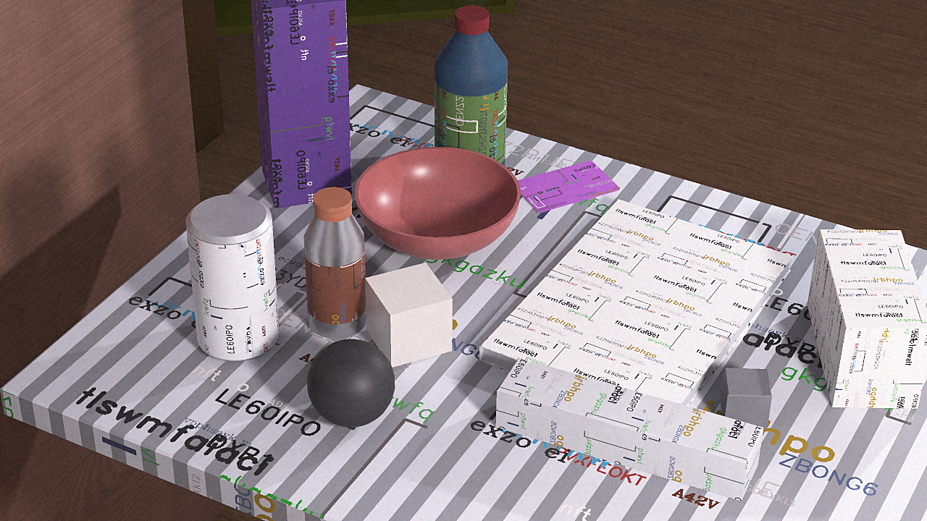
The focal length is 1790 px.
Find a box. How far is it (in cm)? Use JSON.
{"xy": [629, 428], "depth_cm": 130.8}
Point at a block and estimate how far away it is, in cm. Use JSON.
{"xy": [746, 395], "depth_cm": 134.8}
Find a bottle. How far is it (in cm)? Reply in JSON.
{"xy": [471, 88], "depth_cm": 157.1}
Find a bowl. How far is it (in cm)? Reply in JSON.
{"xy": [437, 201], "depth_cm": 160.0}
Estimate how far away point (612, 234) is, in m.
1.547
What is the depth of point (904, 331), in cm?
134.2
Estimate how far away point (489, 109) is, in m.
1.589
